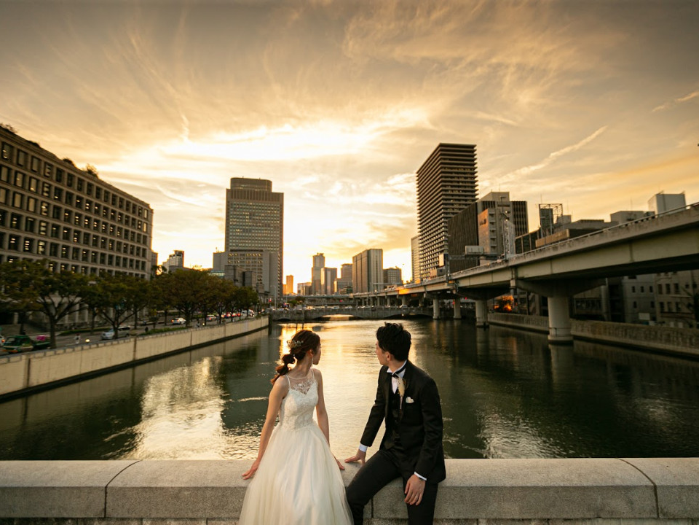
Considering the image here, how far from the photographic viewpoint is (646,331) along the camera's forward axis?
106 ft

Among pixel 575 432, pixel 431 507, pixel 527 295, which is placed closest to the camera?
pixel 431 507

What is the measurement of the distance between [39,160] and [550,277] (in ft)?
244

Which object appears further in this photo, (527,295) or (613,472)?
(527,295)

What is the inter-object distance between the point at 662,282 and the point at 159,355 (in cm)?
6452

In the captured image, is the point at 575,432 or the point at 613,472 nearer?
the point at 613,472

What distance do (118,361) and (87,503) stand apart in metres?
30.6

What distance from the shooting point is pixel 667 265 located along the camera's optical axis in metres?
28.0

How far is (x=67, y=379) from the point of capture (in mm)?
24472

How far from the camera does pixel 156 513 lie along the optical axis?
3769mm

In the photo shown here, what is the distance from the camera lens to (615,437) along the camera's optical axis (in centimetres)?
1396

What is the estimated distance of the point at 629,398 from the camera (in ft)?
61.7

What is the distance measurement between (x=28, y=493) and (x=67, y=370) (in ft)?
85.9

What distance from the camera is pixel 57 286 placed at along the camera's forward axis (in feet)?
93.1

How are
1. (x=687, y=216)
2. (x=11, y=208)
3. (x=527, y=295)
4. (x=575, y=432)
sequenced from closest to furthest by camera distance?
(x=575, y=432) < (x=687, y=216) < (x=11, y=208) < (x=527, y=295)

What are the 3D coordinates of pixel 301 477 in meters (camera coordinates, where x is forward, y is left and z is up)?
(3.49, 0.45, -2.04)

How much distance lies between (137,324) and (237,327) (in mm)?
22133

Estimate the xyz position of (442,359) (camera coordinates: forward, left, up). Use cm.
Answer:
(3343, -864, -902)

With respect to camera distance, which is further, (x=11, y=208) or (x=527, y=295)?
(x=527, y=295)

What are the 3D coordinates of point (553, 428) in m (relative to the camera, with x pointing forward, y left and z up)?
(15.13, -8.64, -7.03)

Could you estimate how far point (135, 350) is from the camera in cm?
3186

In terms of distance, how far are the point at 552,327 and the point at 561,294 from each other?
4060 millimetres

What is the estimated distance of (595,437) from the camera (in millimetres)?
13982
